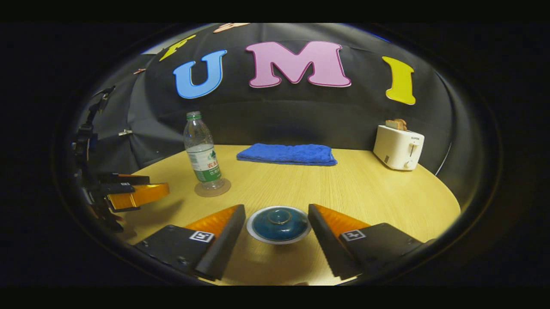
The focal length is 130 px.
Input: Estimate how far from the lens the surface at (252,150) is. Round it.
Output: 47 centimetres.
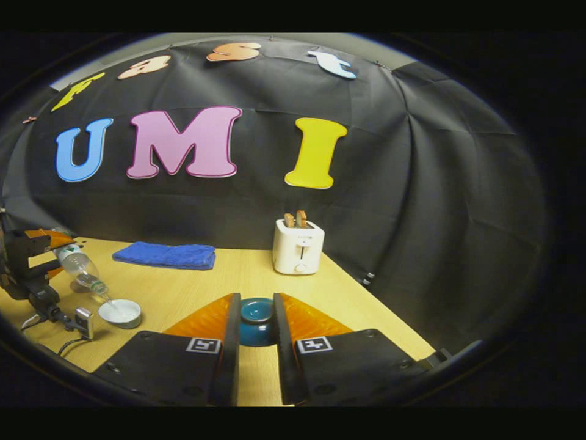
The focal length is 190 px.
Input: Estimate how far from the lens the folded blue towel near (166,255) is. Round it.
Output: 46 centimetres.
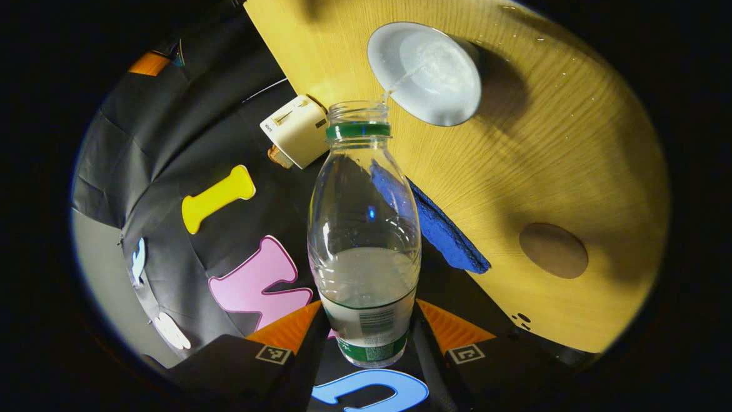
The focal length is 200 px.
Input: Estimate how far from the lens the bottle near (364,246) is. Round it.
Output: 9 centimetres.
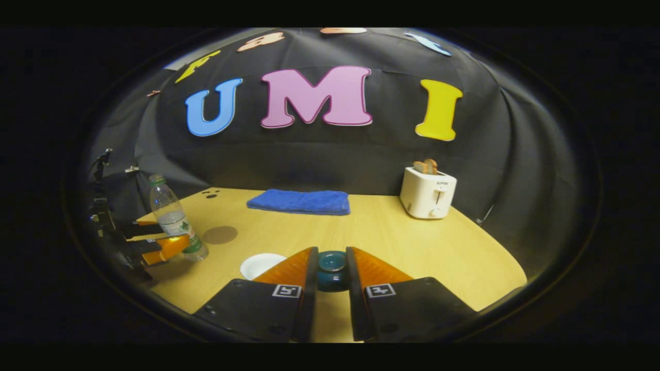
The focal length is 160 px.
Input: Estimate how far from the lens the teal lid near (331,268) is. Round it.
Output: 12 centimetres.
